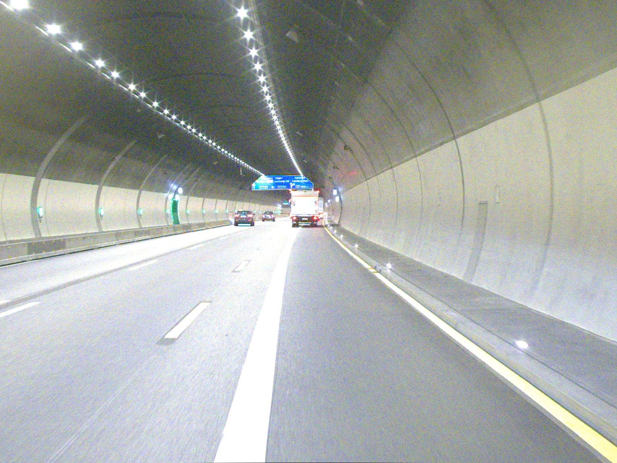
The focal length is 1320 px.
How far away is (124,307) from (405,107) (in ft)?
65.5

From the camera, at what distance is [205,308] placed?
20.0 meters

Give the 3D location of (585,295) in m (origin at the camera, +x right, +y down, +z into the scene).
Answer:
(3.48, 0.80, 16.60)

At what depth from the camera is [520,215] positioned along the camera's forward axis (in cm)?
2283

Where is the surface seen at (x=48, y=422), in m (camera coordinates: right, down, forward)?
(-1.84, 1.34, 9.32)

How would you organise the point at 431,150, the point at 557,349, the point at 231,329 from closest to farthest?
1. the point at 557,349
2. the point at 231,329
3. the point at 431,150

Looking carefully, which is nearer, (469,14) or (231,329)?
(231,329)

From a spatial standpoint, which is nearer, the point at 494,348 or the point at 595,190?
the point at 494,348

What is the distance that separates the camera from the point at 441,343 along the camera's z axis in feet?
50.3

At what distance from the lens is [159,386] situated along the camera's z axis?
37.2ft

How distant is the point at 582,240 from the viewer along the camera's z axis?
57.6 feet

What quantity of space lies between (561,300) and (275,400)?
8.09 m

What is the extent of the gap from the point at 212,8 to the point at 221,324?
88.3 ft

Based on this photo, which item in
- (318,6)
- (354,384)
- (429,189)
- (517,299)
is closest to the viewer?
(354,384)

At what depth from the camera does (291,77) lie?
59638 millimetres

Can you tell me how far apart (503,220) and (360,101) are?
2441 centimetres

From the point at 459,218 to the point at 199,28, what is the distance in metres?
20.3

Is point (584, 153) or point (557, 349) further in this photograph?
point (584, 153)

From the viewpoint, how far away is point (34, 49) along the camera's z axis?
45314mm

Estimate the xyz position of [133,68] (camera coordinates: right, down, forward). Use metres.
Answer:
(-7.72, -7.13, 58.15)

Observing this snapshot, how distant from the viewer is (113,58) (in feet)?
174

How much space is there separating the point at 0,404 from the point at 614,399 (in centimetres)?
475

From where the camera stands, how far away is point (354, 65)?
4078cm
